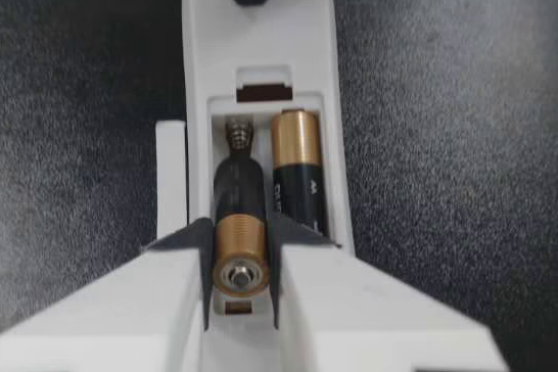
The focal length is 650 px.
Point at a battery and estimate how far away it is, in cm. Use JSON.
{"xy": [299, 198], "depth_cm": 17.5}
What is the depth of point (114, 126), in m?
0.205
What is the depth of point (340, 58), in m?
0.211
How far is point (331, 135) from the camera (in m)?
0.177
